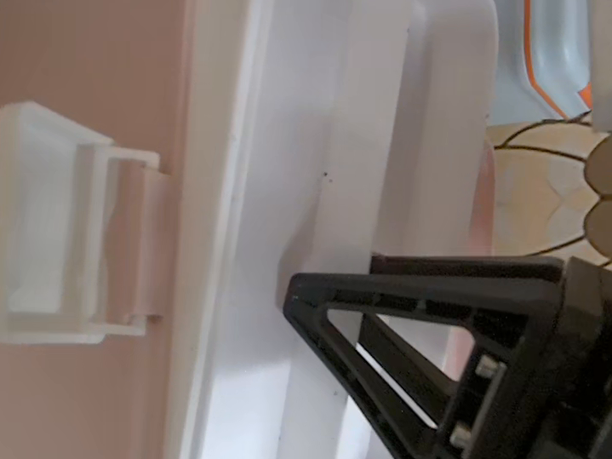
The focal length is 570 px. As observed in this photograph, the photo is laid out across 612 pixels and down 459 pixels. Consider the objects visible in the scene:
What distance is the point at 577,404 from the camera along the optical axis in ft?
0.496

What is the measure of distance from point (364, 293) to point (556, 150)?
0.645m

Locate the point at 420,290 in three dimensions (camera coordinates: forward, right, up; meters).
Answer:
(0.179, 0.035, -0.019)

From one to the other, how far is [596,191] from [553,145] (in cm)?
7.5

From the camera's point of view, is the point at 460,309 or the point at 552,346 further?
the point at 460,309

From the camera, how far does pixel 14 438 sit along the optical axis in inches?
6.75

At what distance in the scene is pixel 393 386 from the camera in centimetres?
20.2

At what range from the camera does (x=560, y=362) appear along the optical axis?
0.495ft

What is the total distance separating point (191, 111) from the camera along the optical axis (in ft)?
0.464

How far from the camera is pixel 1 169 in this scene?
0.388ft

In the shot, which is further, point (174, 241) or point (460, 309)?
point (460, 309)

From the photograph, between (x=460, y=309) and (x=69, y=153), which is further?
(x=460, y=309)

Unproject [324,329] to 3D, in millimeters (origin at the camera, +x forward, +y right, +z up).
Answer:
(197, 6, -33)

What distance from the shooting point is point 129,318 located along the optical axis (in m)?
0.133

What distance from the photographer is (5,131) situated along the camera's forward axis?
0.118m

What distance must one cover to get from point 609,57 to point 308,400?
144 millimetres

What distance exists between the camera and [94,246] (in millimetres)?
127

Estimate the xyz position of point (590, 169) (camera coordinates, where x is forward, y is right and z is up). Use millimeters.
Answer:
(734, 344, 66)

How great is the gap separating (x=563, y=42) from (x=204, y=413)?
0.367 metres

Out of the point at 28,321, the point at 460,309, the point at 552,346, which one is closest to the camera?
the point at 28,321

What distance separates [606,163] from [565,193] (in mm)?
54

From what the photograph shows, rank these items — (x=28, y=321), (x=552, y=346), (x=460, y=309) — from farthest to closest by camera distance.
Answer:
1. (x=460, y=309)
2. (x=552, y=346)
3. (x=28, y=321)
